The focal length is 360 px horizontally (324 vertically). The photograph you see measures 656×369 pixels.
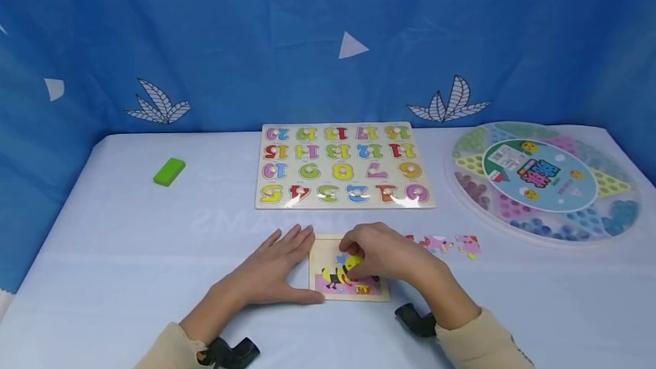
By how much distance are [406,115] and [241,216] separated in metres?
0.392

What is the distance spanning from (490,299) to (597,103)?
0.456 metres

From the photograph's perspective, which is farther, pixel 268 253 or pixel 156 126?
pixel 156 126

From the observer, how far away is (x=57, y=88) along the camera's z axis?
50.1 cm

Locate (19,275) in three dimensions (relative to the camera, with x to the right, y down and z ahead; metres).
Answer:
(-0.462, 0.154, 0.488)

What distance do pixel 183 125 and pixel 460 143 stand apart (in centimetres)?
54.0

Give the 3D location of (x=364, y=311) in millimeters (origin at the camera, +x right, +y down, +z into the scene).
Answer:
(46, 186, 507)

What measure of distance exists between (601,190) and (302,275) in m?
0.501

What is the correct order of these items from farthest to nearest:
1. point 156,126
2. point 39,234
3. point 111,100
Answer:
1. point 156,126
2. point 111,100
3. point 39,234

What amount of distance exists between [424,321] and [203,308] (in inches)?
10.77

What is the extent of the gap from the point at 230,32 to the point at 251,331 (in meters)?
0.477

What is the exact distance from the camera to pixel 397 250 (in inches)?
17.68

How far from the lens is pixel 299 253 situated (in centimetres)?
52.8

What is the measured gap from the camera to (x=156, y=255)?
0.534m

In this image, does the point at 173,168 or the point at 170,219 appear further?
the point at 173,168

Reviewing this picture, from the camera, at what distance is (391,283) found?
0.538m

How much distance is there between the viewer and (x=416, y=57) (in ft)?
2.013

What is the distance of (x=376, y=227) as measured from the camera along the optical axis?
1.619 feet

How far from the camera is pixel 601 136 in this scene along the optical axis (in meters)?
0.736

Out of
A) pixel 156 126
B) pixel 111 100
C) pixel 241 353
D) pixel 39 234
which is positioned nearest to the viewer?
pixel 241 353

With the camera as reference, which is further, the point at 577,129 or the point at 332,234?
the point at 577,129

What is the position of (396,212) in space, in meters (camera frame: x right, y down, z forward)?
(0.109, 0.049, 0.618)

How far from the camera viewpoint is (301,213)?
595 mm
